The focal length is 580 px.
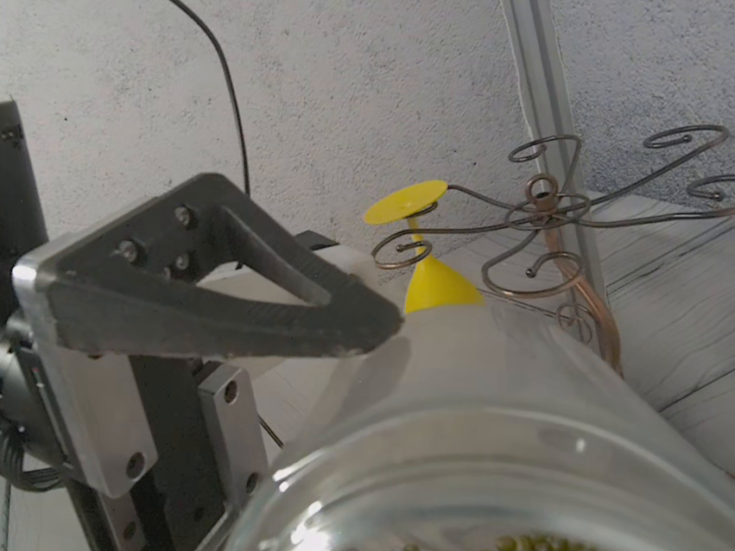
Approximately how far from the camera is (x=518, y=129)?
0.682m

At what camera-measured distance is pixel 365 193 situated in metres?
0.651

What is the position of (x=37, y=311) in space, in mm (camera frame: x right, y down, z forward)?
(-79, 8, 125)

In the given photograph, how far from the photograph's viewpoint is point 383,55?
24.27 inches

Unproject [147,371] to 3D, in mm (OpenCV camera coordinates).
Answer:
(-65, 26, 161)

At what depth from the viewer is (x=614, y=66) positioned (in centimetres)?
58.4

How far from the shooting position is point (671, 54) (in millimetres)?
528

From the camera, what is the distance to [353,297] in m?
0.135

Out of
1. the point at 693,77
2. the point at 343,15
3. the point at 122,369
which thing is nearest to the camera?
the point at 122,369

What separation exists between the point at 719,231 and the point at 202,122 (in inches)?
18.46

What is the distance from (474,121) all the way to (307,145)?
185mm

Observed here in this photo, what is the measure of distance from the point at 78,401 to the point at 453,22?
58.5cm

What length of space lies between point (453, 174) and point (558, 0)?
18.3 centimetres

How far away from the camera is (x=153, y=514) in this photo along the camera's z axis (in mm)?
175

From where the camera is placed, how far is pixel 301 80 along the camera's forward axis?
1.955 feet

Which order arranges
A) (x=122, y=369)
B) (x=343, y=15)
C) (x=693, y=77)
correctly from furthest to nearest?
1. (x=343, y=15)
2. (x=693, y=77)
3. (x=122, y=369)

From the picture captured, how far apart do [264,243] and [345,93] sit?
1.625 ft

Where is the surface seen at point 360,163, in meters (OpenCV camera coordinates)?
(-0.013, -0.113, 0.640)

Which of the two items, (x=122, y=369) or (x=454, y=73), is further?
(x=454, y=73)

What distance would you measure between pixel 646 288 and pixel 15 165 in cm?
61.2

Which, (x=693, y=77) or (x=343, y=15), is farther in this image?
(x=343, y=15)

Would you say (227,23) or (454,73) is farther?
(454,73)

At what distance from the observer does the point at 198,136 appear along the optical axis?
1.883ft
